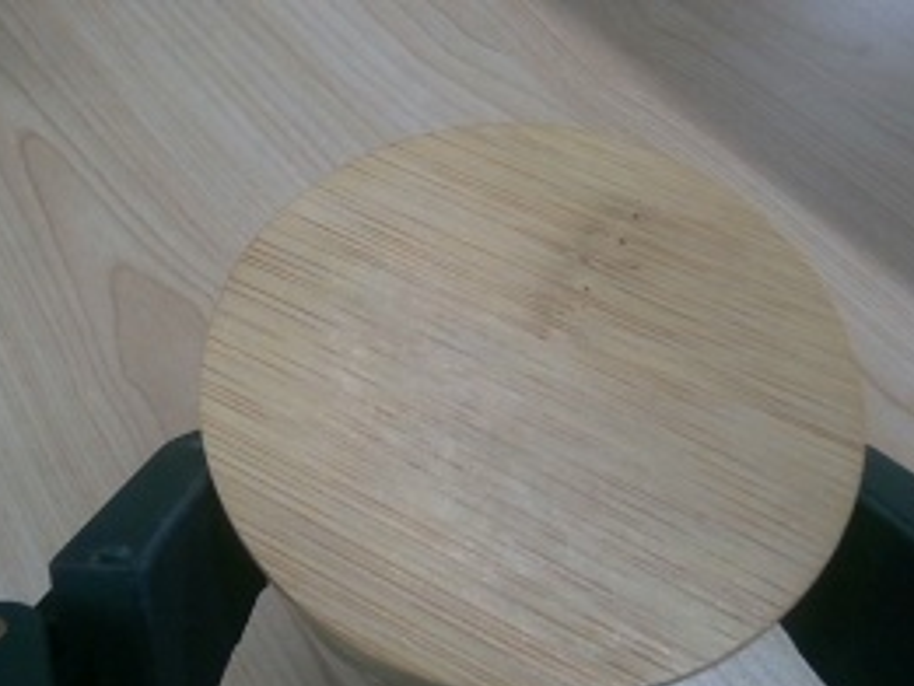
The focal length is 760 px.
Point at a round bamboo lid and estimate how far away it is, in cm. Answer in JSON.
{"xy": [523, 404], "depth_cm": 7.7}
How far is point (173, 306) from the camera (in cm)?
22.8
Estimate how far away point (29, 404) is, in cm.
21.0
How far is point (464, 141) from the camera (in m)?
0.092
